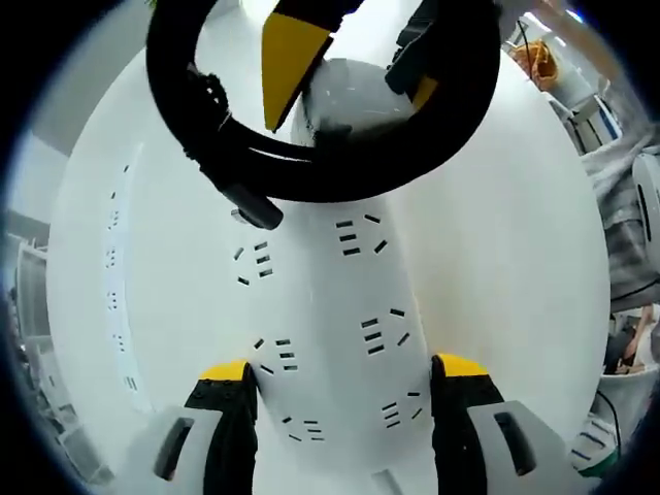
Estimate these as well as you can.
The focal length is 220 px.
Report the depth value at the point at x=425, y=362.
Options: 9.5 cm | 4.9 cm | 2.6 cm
9.5 cm
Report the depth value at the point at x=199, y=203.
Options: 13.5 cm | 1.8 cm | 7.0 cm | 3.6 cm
13.5 cm
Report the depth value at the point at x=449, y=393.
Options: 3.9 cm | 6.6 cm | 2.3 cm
6.6 cm
